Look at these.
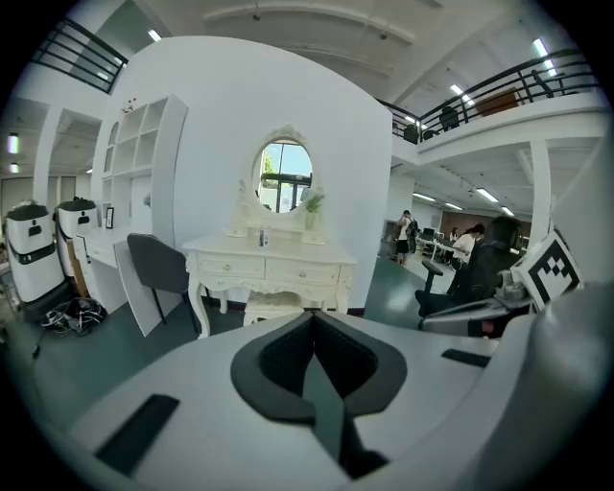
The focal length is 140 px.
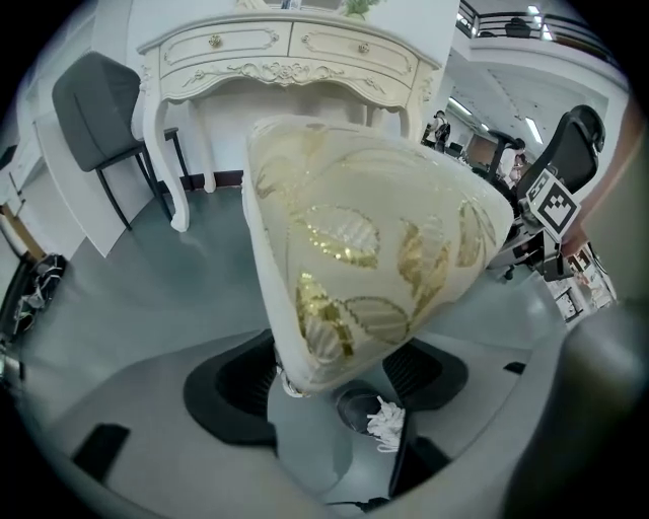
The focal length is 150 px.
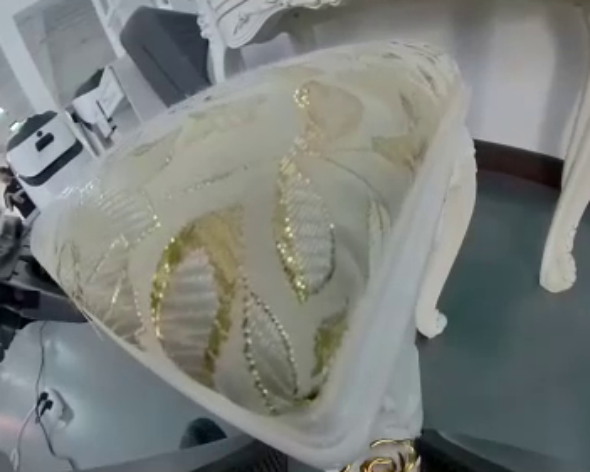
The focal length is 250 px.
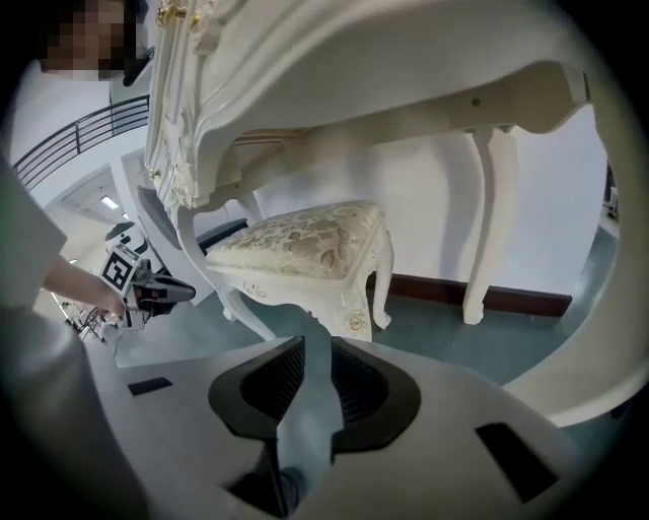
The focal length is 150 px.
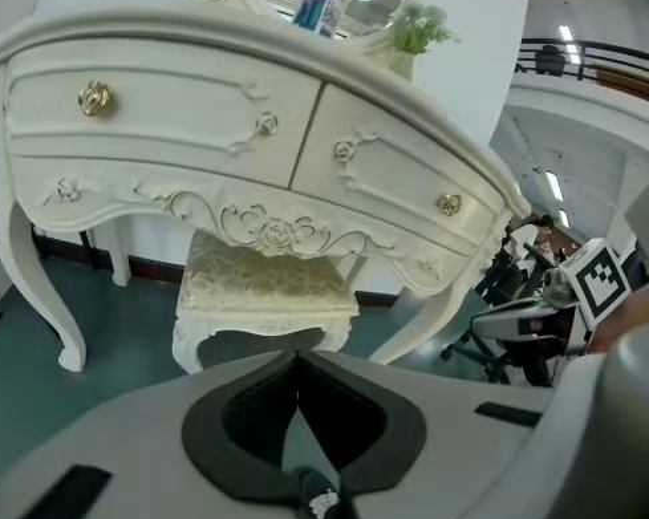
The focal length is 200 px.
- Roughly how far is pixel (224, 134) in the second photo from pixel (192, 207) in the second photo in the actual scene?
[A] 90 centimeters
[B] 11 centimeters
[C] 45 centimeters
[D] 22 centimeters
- C
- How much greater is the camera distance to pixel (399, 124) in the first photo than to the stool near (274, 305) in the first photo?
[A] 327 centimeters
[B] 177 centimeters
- B
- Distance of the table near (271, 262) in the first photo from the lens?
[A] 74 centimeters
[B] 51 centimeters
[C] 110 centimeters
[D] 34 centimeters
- A
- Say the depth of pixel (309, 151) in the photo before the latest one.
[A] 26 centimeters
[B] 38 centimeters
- B
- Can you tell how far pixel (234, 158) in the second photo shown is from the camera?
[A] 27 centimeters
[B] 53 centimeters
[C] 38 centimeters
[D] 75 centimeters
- D
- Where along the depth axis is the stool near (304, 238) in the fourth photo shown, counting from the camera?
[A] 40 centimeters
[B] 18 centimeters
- B
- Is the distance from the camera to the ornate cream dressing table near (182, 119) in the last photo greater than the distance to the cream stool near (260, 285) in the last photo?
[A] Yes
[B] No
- B
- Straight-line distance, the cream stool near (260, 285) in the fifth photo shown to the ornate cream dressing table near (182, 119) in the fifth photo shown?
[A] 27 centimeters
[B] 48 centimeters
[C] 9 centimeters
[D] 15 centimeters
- A
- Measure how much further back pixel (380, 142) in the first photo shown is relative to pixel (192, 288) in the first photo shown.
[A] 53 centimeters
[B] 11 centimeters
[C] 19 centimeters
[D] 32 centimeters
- D
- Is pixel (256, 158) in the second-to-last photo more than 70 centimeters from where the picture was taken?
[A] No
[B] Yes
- A
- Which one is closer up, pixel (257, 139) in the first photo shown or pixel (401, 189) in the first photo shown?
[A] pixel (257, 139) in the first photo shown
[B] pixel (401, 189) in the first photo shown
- A
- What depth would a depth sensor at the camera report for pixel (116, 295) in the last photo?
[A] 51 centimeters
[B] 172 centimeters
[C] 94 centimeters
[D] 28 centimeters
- A
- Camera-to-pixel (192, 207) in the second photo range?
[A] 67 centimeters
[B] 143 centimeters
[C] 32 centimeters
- A
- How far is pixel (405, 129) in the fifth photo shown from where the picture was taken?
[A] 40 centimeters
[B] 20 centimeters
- B
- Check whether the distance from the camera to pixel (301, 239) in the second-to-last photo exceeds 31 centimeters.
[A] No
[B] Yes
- A
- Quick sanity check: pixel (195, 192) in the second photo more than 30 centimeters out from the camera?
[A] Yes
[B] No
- A
